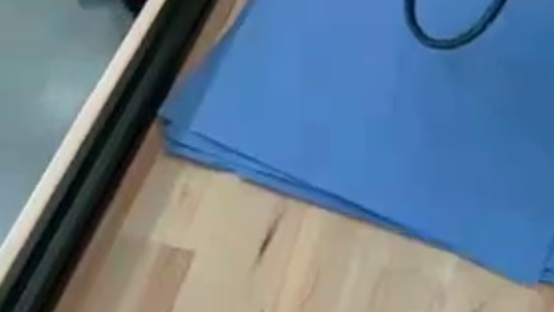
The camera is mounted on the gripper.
sensor-to-black frame rail at (x=106, y=165) distance: 36.6 centimetres
the point at (x=519, y=34) depth: 41.1 centimetres
the point at (x=338, y=10) z distance from camera: 42.9 centimetres
the point at (x=82, y=48) vs the point at (x=183, y=36) farther: the point at (x=82, y=48)
depth reading for the point at (x=340, y=144): 37.3 centimetres
the black frame rail at (x=106, y=165) / the point at (x=519, y=34) distance: 26.7 centimetres
true distance the point at (x=183, y=36) to the point at (x=340, y=144): 12.2 centimetres
